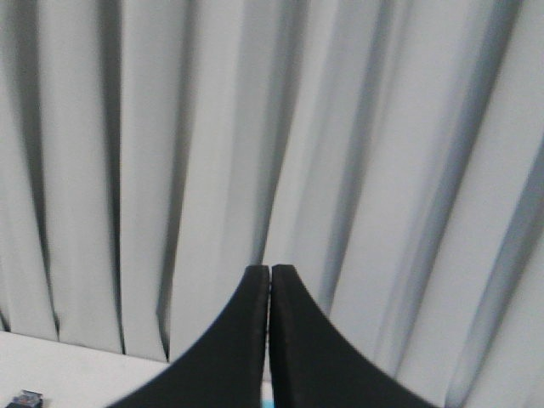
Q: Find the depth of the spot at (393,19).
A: Looks like 49.3 cm.
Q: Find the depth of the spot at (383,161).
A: Looks like 53.5 cm.
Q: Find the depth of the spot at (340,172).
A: Looks like 55.8 cm.
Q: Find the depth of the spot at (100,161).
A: Looks like 58.8 cm.
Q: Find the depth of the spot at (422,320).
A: Looks like 60.9 cm.
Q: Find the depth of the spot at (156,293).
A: Looks like 66.2 cm.
